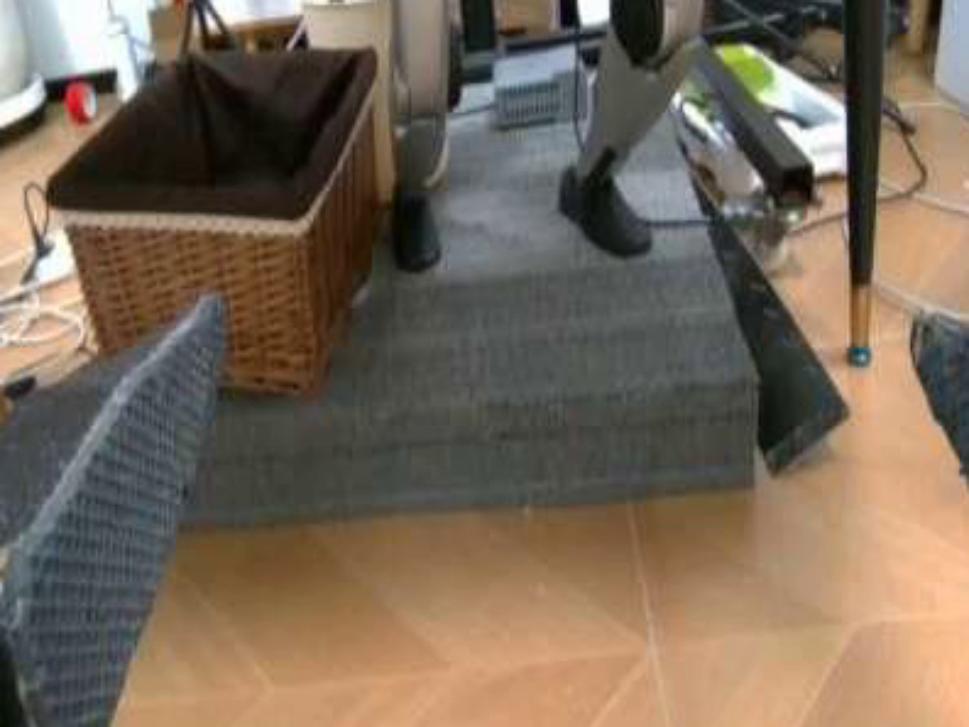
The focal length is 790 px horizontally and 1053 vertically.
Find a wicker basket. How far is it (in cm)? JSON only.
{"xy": [289, 277], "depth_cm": 93.7}
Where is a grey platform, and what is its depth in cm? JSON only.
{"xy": [542, 370], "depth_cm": 97.0}
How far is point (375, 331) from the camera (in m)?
1.080
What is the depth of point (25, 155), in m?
2.247
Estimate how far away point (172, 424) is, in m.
0.103
